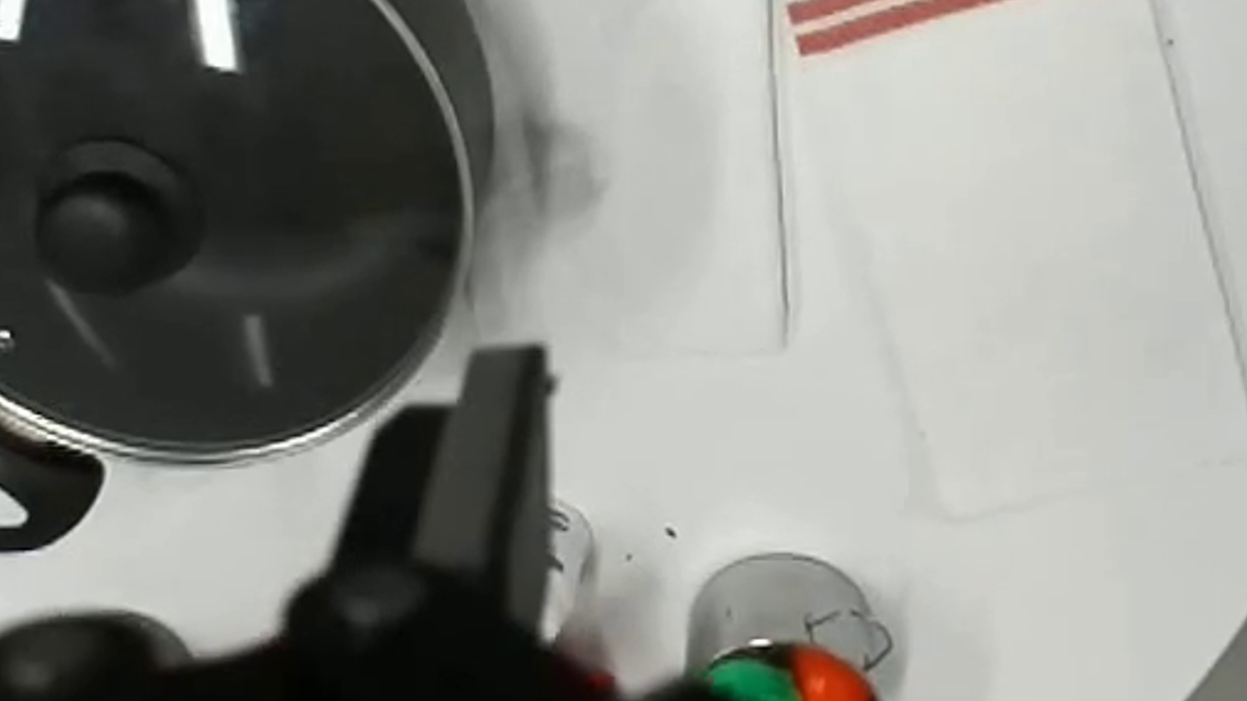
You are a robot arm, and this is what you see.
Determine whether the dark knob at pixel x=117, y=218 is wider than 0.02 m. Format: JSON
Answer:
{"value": true}
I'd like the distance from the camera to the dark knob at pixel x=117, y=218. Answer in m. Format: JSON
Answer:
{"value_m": 0.625}
